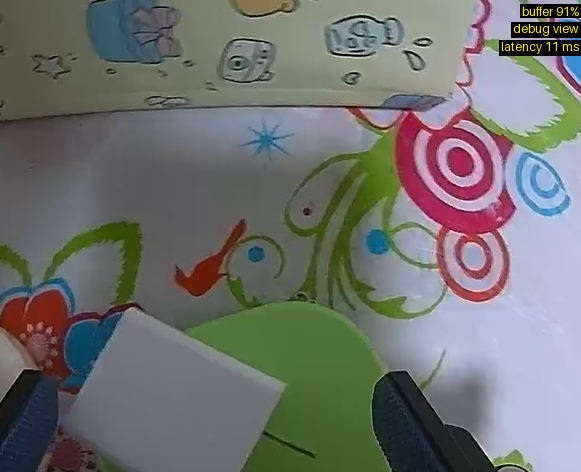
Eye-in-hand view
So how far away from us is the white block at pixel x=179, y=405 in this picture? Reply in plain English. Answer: The white block at pixel x=179, y=405 sits about 11.0 centimetres away.
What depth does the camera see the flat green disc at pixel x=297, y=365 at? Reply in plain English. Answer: Its depth is about 14.2 centimetres.
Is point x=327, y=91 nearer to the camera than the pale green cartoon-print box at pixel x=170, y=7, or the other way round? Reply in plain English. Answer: The pale green cartoon-print box at pixel x=170, y=7 sits closer.
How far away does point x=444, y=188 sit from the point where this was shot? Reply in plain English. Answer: That's 17.5 centimetres.
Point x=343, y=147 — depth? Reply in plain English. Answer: Its depth is about 17.9 centimetres.
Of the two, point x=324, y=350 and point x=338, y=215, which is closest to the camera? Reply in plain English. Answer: Should be point x=324, y=350.
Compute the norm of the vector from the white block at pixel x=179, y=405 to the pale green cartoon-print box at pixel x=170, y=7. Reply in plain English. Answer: Straight line: 10.7 centimetres.
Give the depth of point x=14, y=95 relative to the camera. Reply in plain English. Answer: Roughly 15.4 centimetres from the viewpoint.
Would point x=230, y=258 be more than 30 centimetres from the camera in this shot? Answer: No
